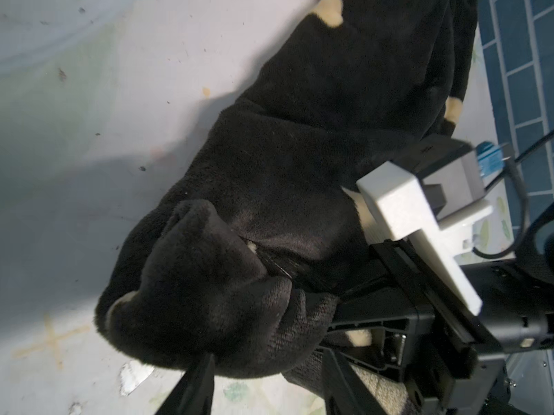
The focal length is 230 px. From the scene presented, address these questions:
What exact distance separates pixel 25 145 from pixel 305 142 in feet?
0.541

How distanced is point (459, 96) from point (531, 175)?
31.7 centimetres

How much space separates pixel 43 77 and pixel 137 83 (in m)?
0.046

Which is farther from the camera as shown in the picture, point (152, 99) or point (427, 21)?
point (427, 21)

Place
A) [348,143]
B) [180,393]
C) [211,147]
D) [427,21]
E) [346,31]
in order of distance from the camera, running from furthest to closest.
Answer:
[427,21], [346,31], [348,143], [211,147], [180,393]

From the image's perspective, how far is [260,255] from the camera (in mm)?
150

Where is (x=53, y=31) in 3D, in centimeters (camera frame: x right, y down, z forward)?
(-12.8, -9.4, 13.3)

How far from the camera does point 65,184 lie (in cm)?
13.0

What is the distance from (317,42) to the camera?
0.198 metres

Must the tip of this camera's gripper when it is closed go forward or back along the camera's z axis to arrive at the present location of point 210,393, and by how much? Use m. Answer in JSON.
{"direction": "back", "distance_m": 0.021}

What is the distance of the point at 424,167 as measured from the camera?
0.358ft

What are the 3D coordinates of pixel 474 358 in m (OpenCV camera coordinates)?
(0.085, 0.061, 0.100)

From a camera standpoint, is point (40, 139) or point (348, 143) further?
point (348, 143)

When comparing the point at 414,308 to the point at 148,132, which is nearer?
the point at 414,308

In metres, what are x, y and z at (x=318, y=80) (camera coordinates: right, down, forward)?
(0.034, -0.099, 0.197)

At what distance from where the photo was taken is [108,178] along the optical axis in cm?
14.1

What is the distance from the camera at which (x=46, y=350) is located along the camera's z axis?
12.2cm

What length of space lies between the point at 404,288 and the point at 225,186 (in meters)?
0.115

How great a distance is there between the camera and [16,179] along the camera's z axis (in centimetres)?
12.1

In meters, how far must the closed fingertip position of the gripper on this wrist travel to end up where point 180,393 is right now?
0.039

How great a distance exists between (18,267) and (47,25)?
5.02 inches

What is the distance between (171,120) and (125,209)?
0.208 feet

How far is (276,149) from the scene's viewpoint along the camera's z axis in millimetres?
161

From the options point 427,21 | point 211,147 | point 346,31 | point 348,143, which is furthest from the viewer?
point 427,21

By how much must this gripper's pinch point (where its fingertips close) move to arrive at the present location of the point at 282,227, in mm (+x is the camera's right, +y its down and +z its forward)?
(5, -41, 57)

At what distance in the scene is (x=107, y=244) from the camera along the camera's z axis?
13.8 centimetres

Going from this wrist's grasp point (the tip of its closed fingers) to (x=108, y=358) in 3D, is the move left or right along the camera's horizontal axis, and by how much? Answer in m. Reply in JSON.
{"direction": "left", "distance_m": 0.099}
